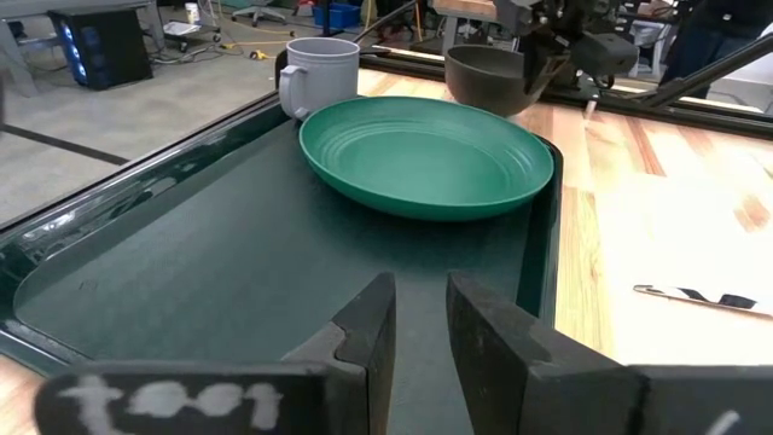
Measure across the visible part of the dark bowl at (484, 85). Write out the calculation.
Actual size ≈ 10.4 cm
Opposite edges: (445, 68), (523, 88)
Size in pixels = √((523 − 445)² + (88 − 68)²) = 81 px
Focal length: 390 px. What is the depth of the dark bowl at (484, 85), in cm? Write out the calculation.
Depth = focal length × actual size / size in pixels = 390 × 10.4 / 81 = 50.1 cm
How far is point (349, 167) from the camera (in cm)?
39.7
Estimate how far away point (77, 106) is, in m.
2.425
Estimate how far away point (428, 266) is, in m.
0.297
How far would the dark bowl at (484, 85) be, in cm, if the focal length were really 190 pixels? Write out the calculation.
Depth = focal length × actual size / size in pixels = 190 × 10.4 / 81 = 24.4 cm
